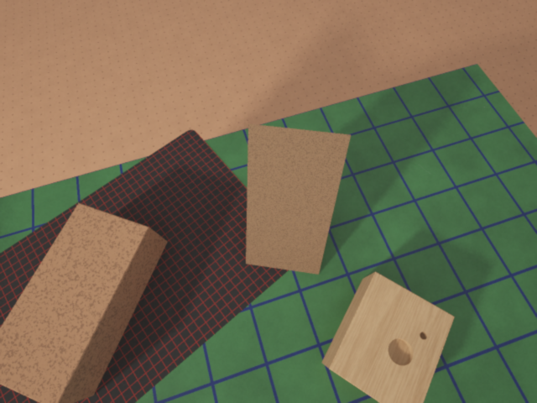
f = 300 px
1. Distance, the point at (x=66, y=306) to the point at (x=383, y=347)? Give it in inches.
roughly 11 in
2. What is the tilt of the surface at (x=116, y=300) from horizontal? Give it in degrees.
roughly 89 degrees
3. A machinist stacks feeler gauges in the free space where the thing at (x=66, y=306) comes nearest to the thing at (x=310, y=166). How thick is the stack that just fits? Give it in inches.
roughly 4 in
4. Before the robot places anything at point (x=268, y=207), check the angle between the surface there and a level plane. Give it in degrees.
roughly 58 degrees
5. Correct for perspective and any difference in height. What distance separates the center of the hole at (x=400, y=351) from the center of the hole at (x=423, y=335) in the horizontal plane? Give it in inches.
roughly 1 in
